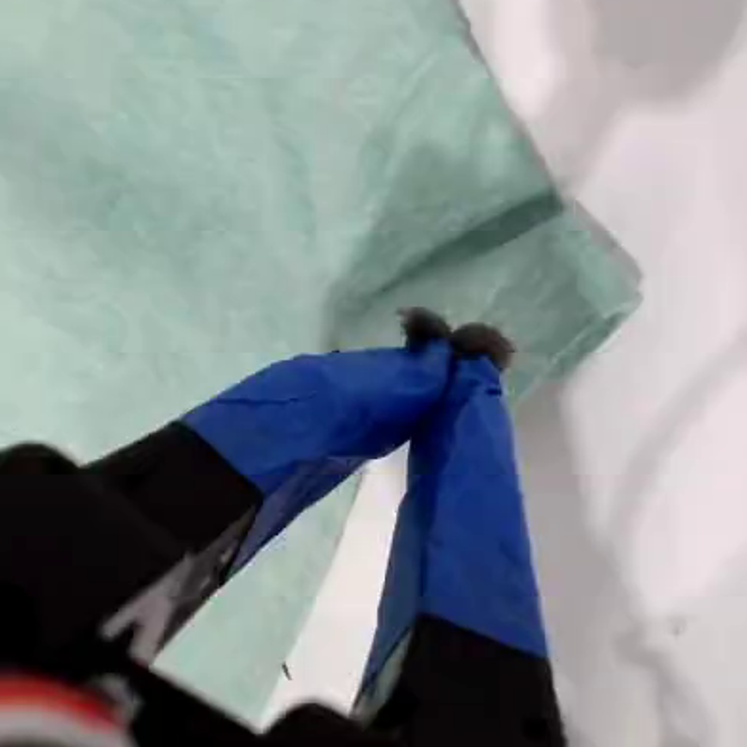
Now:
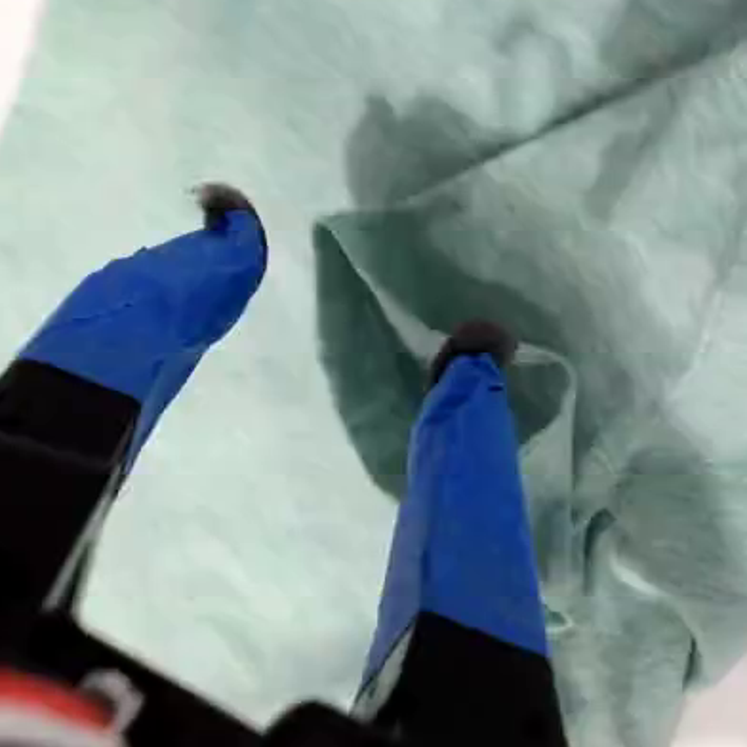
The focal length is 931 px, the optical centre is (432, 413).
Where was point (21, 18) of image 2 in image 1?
out of view
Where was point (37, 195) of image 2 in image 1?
out of view
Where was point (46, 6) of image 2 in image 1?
out of view
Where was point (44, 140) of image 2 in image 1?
out of view
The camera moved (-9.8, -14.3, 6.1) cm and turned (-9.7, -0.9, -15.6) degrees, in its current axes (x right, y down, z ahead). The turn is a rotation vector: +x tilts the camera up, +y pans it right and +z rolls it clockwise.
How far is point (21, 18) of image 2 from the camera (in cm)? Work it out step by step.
Same point in image 1: out of view, so can't triangulate
Estimated depth ≈ 28.0 cm
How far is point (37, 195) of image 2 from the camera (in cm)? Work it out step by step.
Same point in image 1: out of view, so can't triangulate
Estimated depth ≈ 30.5 cm
